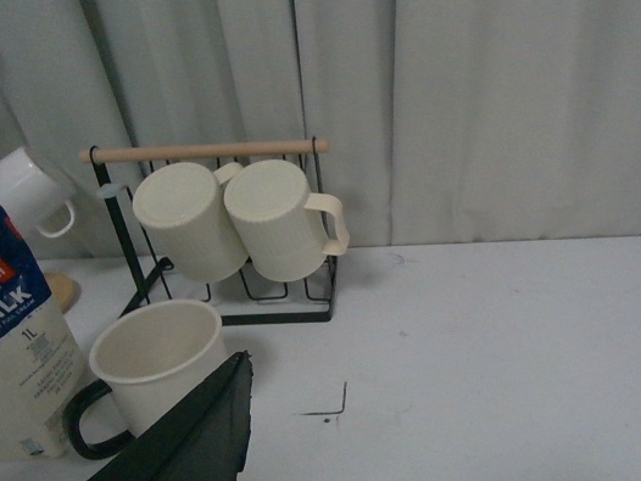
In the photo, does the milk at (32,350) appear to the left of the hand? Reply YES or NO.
YES
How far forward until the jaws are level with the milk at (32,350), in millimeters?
Looks like 194mm.
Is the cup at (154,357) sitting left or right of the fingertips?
That's left.
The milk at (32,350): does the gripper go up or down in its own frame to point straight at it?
Shift down.
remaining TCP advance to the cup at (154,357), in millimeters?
That'd be 233mm.
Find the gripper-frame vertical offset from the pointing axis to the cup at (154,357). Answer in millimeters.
The gripper should go 220mm down.
